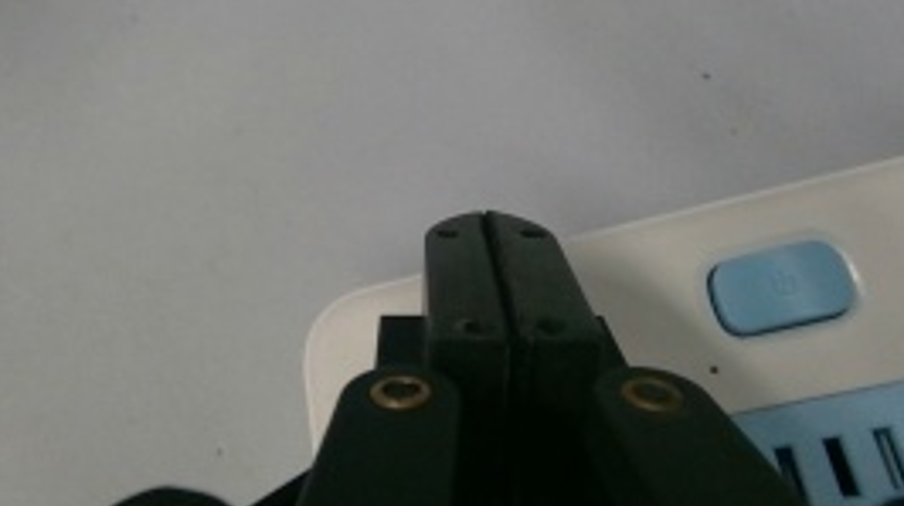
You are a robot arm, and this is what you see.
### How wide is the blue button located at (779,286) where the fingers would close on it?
around 1.1 centimeters

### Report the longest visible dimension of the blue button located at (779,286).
around 1.8 centimeters

